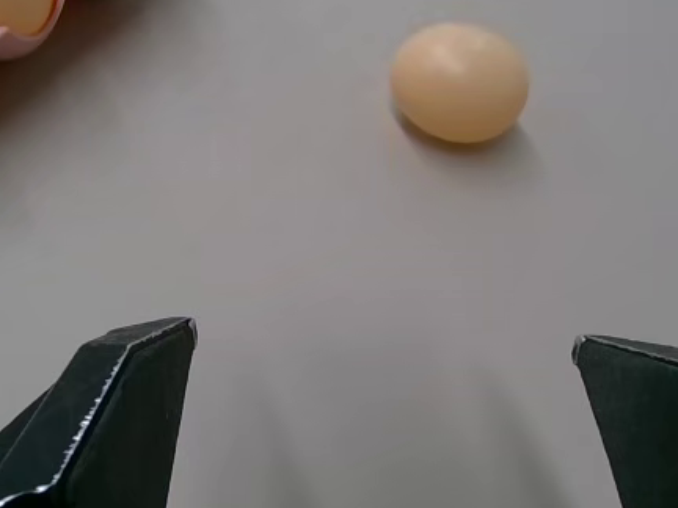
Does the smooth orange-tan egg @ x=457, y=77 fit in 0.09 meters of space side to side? Yes.
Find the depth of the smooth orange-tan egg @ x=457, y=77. Measured from the camera, the smooth orange-tan egg @ x=457, y=77 is 0.205 meters away.
